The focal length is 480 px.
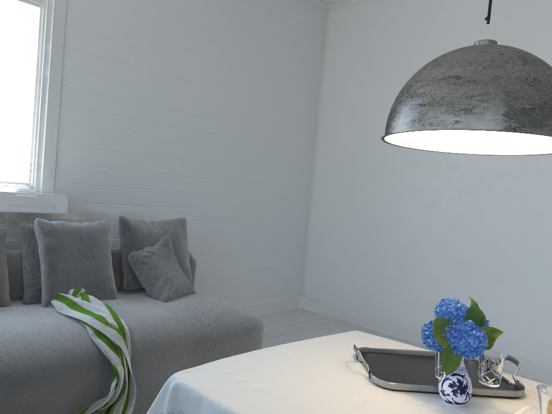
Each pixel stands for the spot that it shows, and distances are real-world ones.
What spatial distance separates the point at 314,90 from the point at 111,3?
2.61 m

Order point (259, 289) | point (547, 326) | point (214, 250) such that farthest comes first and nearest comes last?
1. point (259, 289)
2. point (214, 250)
3. point (547, 326)

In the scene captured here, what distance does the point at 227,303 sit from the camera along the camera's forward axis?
3.62 metres

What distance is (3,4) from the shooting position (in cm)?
339

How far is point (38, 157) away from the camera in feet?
11.8

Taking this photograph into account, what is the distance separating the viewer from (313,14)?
5.62 m

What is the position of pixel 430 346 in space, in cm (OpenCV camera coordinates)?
(53, 45, 163)

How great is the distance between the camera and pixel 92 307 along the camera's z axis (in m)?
2.91

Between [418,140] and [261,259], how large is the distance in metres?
3.71

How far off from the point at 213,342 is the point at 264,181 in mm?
2479

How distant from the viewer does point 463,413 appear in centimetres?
156

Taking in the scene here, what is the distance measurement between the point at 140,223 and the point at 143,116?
1.01m

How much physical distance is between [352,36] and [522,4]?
5.97 ft

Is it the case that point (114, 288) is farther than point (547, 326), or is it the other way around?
point (547, 326)

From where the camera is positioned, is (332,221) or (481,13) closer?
(481,13)

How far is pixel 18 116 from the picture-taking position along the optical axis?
3524mm

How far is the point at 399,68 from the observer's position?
16.6 feet

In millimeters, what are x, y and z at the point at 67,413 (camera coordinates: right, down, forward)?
(-1087, 1031, 2488)

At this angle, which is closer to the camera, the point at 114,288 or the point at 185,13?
the point at 114,288

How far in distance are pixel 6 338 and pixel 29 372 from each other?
0.24 m

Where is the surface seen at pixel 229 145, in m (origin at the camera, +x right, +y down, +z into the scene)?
(-0.47, -0.72, 4.90)

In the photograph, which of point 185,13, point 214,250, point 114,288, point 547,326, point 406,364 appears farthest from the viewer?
point 214,250

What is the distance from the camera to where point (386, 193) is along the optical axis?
512cm
